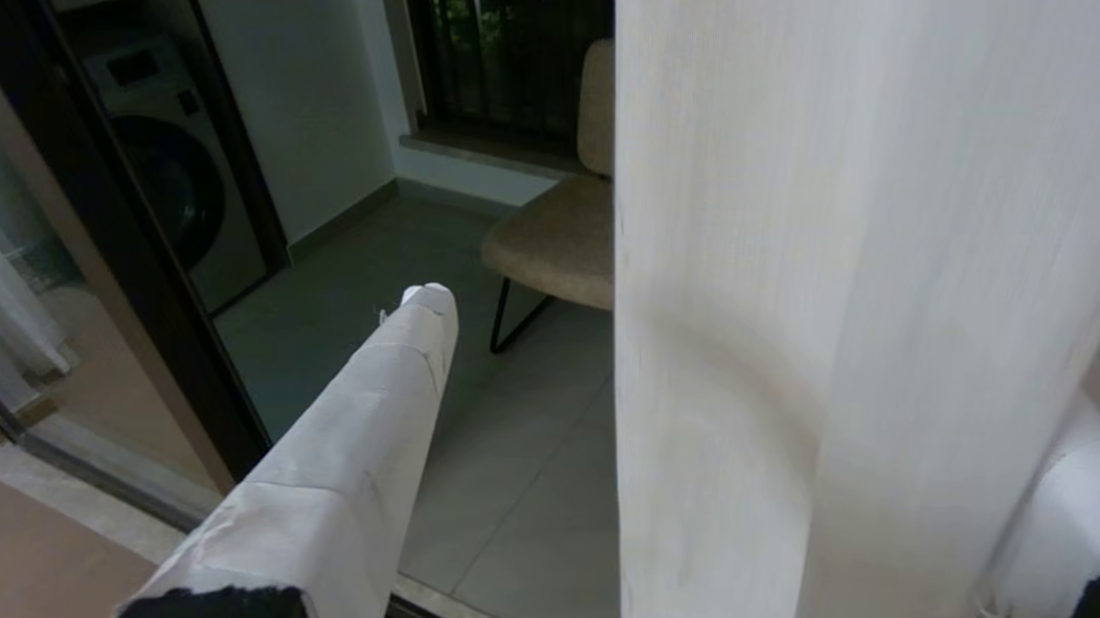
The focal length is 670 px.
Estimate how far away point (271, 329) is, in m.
2.193
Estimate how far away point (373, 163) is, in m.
2.644
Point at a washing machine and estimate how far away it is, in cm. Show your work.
Position in the image: (139, 75)
Edges: (122, 41), (243, 291)
Size in the image = √((243 − 122)² + (291 − 41)²) = 278 px
True size ≈ 81.1 cm
Distance = focal length × true size / size in the image = 670 × 81.1 / 278 = 195.5 cm
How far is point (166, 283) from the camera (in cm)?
99.4
